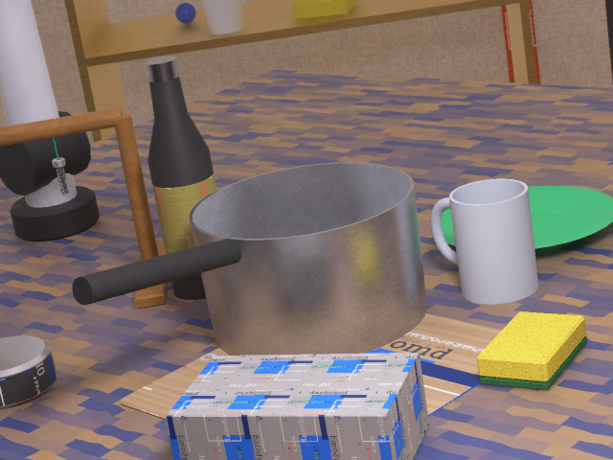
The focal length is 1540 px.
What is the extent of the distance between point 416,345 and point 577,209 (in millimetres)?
317

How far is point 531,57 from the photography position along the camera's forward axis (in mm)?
2761

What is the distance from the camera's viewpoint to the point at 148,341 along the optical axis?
1.41 m

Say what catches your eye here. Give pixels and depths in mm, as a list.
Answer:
- mug [489,240]: 1344 mm
- pot [302,274]: 1272 mm

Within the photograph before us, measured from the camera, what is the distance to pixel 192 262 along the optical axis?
1.24 metres

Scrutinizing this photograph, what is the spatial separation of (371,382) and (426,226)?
0.50 m

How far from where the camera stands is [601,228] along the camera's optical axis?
1.45m

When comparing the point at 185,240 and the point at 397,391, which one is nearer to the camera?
the point at 397,391

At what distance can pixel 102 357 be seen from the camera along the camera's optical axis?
1.39m

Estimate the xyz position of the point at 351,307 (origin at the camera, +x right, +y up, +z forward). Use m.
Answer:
(0.038, -0.064, 1.288)

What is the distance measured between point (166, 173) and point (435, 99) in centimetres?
68.8

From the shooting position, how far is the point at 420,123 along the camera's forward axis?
1.96m

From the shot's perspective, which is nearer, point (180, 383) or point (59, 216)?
point (180, 383)

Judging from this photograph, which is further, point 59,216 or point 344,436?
point 59,216

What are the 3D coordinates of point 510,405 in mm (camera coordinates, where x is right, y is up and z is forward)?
(155, -134, 1174)

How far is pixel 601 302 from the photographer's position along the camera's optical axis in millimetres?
1332

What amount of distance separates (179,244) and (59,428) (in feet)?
0.89

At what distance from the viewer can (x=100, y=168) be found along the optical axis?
6.522 ft
